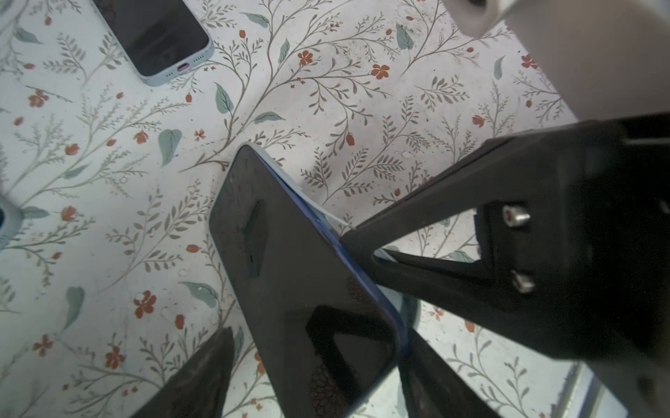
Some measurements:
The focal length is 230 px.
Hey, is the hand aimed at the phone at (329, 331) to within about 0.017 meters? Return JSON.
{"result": true}
